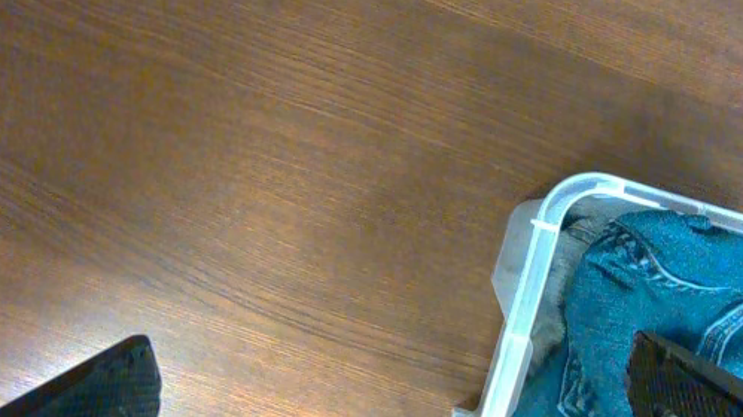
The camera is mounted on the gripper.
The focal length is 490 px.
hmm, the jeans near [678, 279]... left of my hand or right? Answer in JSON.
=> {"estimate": "right"}
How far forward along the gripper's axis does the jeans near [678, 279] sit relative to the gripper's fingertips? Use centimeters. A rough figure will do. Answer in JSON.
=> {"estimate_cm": 12}
